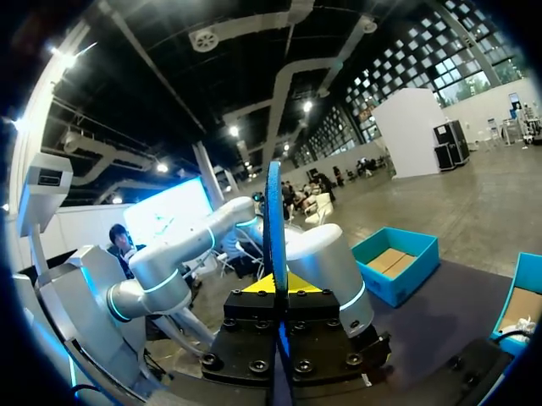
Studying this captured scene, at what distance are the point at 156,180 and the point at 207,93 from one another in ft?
11.46

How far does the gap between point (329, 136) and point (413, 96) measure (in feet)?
13.41

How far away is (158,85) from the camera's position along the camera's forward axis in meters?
2.88

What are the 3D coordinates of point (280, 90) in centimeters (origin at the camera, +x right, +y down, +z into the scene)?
(-7.7, -399.9, 514.7)

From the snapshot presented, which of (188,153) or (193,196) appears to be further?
(188,153)

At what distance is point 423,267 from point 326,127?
755.8 centimetres

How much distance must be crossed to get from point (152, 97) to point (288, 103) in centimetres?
470.7

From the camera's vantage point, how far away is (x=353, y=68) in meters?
4.83

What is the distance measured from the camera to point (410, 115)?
152.86 inches

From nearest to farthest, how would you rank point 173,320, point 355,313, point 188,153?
1. point 355,313
2. point 173,320
3. point 188,153

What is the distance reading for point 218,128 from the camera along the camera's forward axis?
221.01 inches

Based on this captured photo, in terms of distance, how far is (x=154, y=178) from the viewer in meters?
5.11

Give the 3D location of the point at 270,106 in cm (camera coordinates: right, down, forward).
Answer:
(-45.1, -367.2, 573.4)

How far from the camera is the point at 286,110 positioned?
617.4 centimetres

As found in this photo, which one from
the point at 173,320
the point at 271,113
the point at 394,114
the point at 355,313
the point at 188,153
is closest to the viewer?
the point at 355,313

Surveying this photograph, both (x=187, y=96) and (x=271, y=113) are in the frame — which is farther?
(x=271, y=113)

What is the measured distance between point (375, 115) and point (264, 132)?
4.36 m

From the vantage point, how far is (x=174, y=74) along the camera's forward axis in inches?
113.62

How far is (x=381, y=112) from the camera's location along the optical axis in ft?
15.99

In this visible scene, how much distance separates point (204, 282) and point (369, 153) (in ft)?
24.51

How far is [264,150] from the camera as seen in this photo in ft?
22.56

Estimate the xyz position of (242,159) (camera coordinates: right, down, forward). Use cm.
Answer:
(-159.2, -191.7, 674.0)
